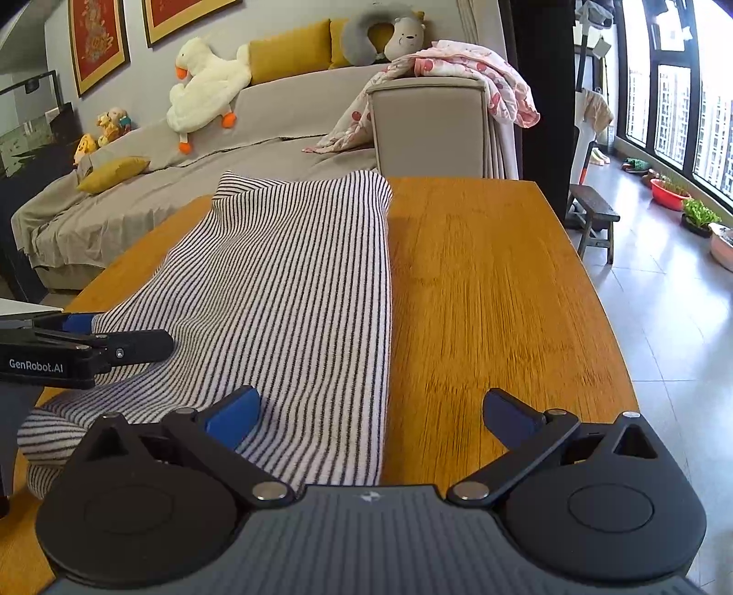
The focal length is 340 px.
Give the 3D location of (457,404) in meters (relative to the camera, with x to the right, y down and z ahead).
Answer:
(0.040, 0.043, 0.151)

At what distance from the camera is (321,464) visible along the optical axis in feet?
0.38

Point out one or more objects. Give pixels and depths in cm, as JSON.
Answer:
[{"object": "garment", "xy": [293, 284], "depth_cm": 19.6}, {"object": "table", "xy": [481, 284], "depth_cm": 22.2}, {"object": "pink patterned blanket", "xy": [472, 69], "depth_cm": 59.8}, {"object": "white plush duck", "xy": [202, 78], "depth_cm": 118.8}, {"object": "grey sofa", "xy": [293, 115], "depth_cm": 115.7}]

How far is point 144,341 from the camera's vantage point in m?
0.15

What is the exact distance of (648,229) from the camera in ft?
4.29

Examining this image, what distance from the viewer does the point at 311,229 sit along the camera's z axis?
0.756ft

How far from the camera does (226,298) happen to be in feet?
0.65

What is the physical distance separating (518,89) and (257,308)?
847mm

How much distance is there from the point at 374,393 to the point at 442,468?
4.3cm

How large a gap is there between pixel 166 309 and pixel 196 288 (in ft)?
0.09

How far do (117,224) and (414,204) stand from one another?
3.680 ft

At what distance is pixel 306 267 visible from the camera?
20.5 centimetres

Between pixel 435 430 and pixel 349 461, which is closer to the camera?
pixel 349 461

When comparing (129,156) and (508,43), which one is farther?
(129,156)

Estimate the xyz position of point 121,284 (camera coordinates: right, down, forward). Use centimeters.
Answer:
(-26.8, -2.9, 29.6)

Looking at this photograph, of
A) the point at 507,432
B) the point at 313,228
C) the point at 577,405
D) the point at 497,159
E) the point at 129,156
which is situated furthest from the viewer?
the point at 129,156

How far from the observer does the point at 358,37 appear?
95.1 cm

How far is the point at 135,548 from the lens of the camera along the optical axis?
3.3cm
